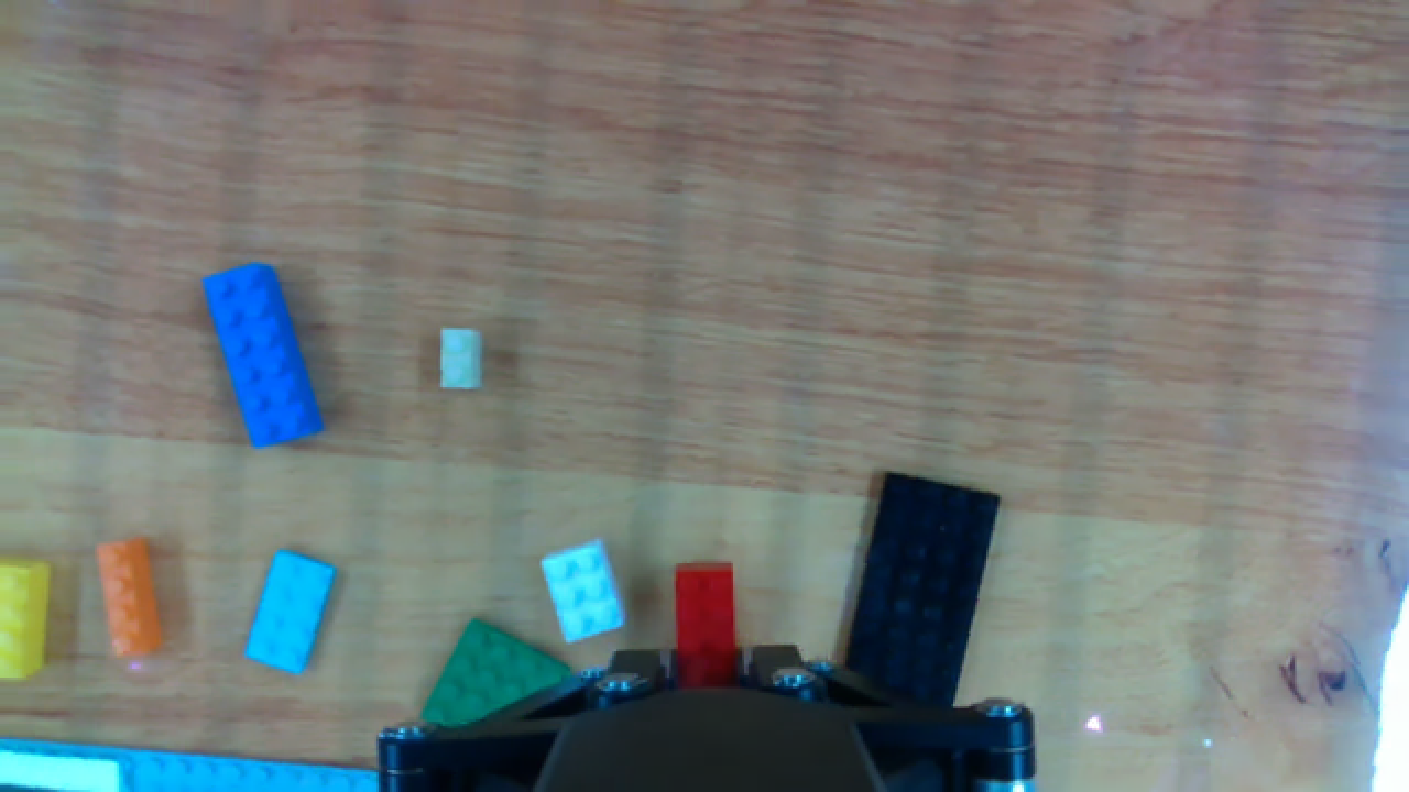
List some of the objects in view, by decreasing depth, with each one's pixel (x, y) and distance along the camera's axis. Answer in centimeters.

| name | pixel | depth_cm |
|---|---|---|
| green lego piece | [487, 669] | 28.2 |
| blue lego brick | [298, 588] | 28.1 |
| orange lego brick | [124, 566] | 27.8 |
| yellow lego brick | [23, 584] | 27.7 |
| black lego brick | [925, 559] | 27.7 |
| blue lego brick | [582, 586] | 27.5 |
| small white lego brick | [461, 368] | 27.0 |
| blue lego brick | [254, 328] | 27.0 |

